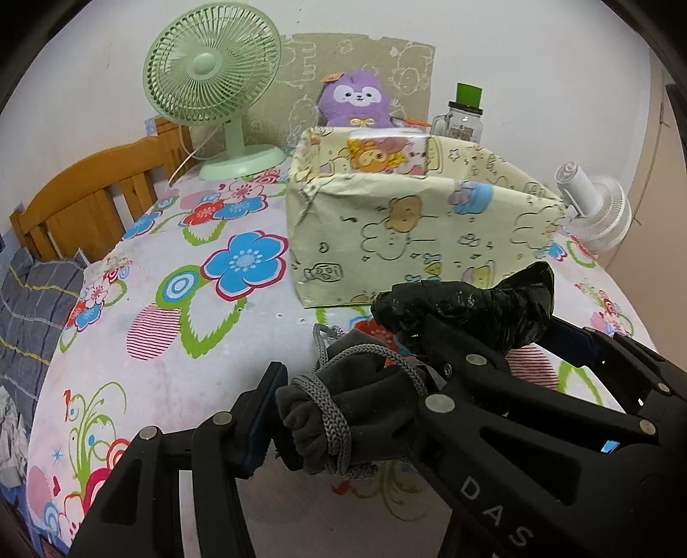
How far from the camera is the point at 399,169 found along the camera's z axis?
155 millimetres

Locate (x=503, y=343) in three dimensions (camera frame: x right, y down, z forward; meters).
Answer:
(0.073, 0.020, 0.105)

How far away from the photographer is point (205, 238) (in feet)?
0.856

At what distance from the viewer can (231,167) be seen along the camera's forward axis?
390mm

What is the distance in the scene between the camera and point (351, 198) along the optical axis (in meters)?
0.125

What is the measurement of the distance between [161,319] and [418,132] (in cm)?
24.1

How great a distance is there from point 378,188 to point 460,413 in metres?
0.107

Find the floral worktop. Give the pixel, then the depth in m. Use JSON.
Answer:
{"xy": [171, 365], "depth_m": 0.154}

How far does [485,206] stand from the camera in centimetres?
13.5

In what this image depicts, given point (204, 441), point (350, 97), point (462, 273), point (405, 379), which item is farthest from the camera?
point (350, 97)

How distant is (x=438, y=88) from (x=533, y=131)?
337mm

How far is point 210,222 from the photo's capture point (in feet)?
0.931

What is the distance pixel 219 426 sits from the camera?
0.069 metres

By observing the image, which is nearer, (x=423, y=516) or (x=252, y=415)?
(x=252, y=415)

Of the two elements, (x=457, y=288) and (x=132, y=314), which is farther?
(x=132, y=314)

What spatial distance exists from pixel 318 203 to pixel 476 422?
0.373 ft

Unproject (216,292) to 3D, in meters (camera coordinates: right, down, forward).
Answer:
(-0.109, -0.006, 0.204)

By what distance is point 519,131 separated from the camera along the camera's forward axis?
0.516m
